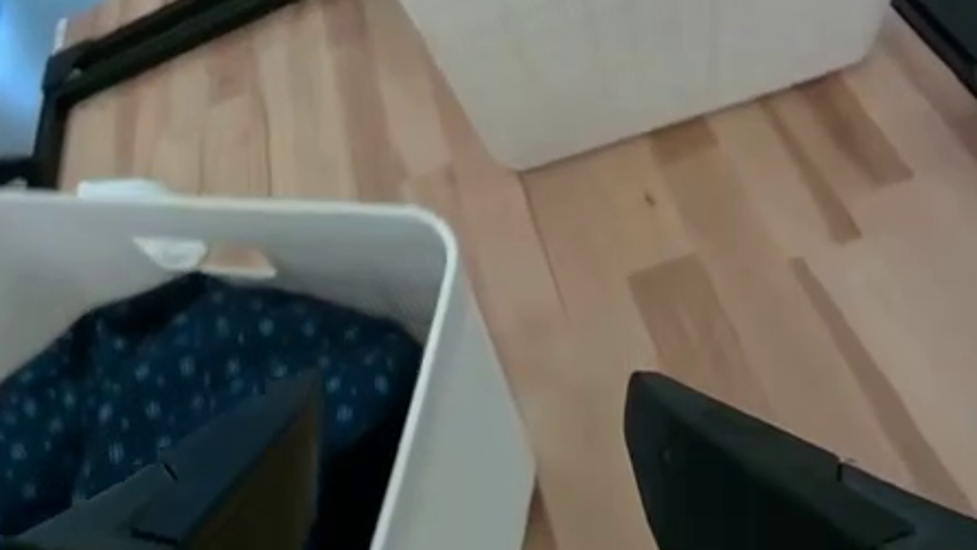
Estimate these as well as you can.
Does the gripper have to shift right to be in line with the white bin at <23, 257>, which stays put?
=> no
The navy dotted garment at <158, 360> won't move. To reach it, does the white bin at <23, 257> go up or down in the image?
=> down
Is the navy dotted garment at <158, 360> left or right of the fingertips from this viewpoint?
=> left
